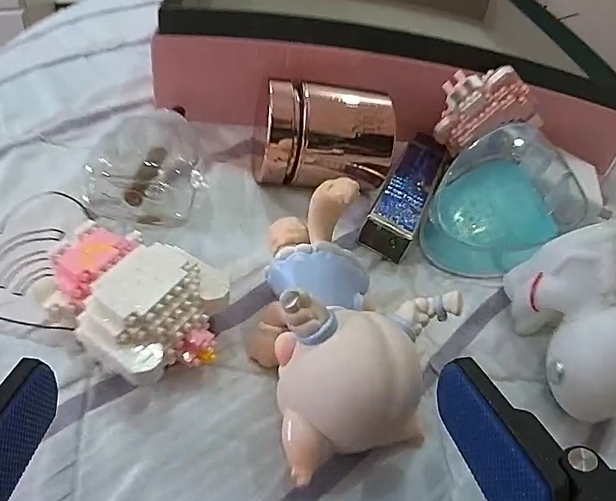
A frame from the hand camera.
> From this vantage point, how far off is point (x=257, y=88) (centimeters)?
20.6
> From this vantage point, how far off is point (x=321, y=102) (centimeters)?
17.2
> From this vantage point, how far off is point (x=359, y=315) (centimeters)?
12.0
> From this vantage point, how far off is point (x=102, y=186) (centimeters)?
17.2
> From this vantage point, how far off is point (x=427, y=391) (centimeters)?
14.2
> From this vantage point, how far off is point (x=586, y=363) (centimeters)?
13.0
